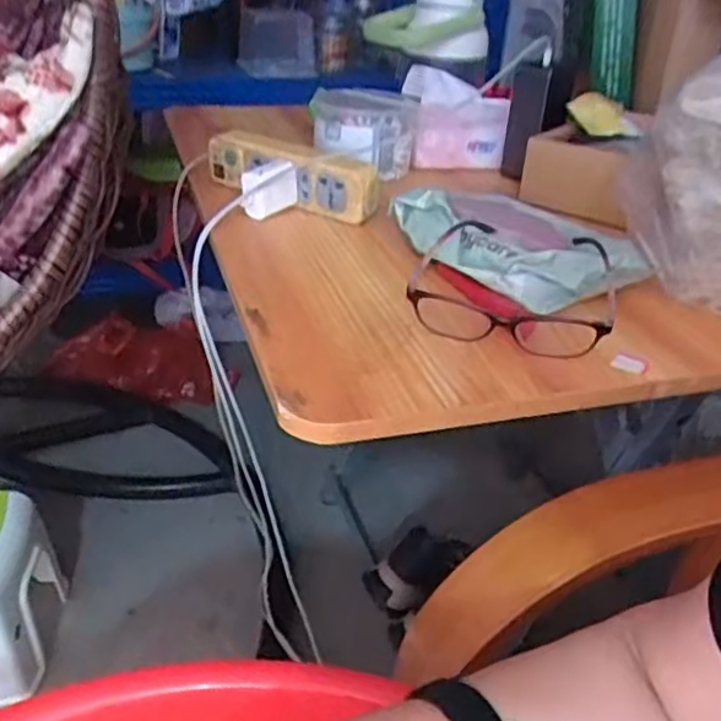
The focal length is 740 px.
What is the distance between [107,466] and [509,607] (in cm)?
109.3

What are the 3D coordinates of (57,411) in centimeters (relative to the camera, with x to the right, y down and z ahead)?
(-61.0, 10.2, 148.4)

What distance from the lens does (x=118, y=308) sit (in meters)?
1.770

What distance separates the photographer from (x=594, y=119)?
2.622 ft

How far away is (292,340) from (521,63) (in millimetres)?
497

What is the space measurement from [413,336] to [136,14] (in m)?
1.635

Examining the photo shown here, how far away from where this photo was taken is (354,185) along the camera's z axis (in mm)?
690

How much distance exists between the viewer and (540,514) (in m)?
0.544

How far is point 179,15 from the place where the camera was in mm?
1867

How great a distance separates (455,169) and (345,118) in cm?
16.0

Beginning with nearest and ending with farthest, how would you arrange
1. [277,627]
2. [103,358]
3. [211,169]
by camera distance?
[211,169]
[277,627]
[103,358]

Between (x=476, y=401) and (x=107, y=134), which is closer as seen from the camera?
(x=476, y=401)

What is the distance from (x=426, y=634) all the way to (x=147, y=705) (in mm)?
226

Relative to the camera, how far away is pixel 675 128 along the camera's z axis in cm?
55.4

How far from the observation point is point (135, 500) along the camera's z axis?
132.7 centimetres

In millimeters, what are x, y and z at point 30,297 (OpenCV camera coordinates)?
(-287, -55, 642)

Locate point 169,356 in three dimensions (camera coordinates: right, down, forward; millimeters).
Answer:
(-428, -10, 1657)

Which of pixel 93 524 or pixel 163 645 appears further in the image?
pixel 93 524

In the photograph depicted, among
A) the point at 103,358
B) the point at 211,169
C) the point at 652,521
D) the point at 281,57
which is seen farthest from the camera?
the point at 281,57

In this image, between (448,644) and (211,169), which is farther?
(211,169)

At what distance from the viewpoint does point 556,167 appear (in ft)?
2.435

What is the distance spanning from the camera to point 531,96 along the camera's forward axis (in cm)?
92.5

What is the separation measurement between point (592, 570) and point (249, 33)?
1704mm
